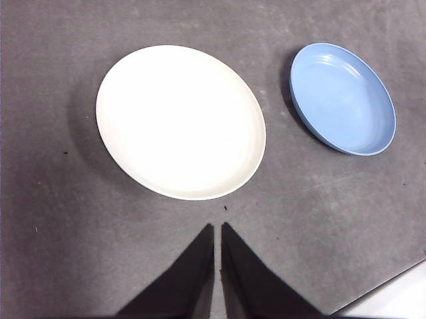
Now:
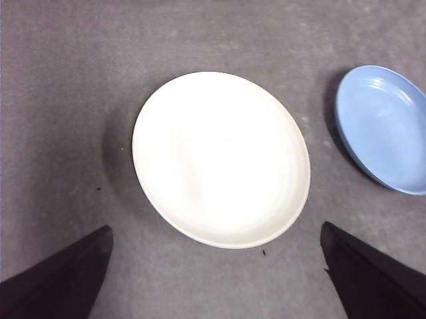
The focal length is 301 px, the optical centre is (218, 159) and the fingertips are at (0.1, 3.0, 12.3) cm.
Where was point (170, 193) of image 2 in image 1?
[135, 155]
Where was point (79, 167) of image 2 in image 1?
[46, 133]
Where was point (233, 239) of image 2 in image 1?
[195, 194]
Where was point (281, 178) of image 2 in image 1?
[240, 143]
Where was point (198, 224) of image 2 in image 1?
[163, 184]
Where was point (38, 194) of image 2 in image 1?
[6, 157]
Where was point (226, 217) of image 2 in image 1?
[189, 177]
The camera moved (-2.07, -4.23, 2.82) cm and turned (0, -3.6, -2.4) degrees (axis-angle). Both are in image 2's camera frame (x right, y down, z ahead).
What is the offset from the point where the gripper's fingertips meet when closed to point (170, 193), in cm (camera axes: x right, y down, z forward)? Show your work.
In image 1: (135, 155)
Lens distortion: small
Without the rotation = (135, 155) rotated by (0, 3.6, 2.4) degrees = (155, 152)
Shift in y = 152 − 193 = -41 px
Pixels from centre = 152 − 159 = -7 px
Depth = (focal length × move down − pixels from centre × move ahead) / shift = (301 × (-4.23) − (-7) × 2.82) / (-41) = (-1273.23 − (-19.74)) / (-41) = -1253.49 / (-41) = 30.6 cm
Right of the camera = (x − centre x) × depth / focal length = (170 − 218) × 30.6 / 301 = -4.9 cm
Down from the camera = (y − centre y) × depth / focal length = (193 − 159) × 30.6 / 301 = 3.5 cm
From the fingertips = (right, down, depth) − fingertips = (-4.9, 3.5, 30.6) − (0.1, 3.0, 12.3) = (-5.0, 0.5, 18.3) cm
Between the fingers? no
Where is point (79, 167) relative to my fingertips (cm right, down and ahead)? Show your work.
In image 1: (46, 133)
Lens distortion: small
Without the rotation = (46, 133) rotated by (0, 3.6, 2.4) degrees = (71, 127)
Shift in y = 127 − 167 = -40 px
Pixels from centre = 127 − 159 = -32 px
Depth = (focal length × move down − pixels from centre × move ahead) / shift = (301 × (-4.23) − (-32) × 2.82) / (-40) = (-1273.23 − (-90.24)) / (-40) = -1182.99 / (-40) = 29.6 cm
Right of the camera = (x − centre x) × depth / focal length = (79 − 218) × 29.6 / 301 = -13.7 cm
Down from the camera = (y − centre y) × depth / focal length = (167 − 159) × 29.6 / 301 = 0.8 cm
From the fingertips = (right, down, depth) − fingertips = (-13.7, 0.8, 29.6) − (0.1, 3.0, 12.3) = (-13.8, -2.2, 17.3) cm
Between the fingers? no
